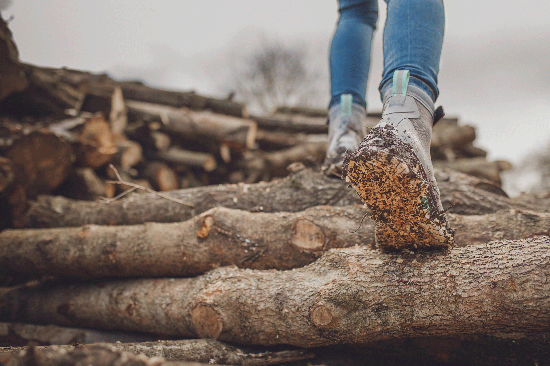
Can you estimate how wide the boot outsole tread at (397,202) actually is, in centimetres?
11.2 centimetres.
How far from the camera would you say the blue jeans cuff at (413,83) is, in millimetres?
683 millimetres.
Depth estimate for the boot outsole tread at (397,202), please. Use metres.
0.616 metres.
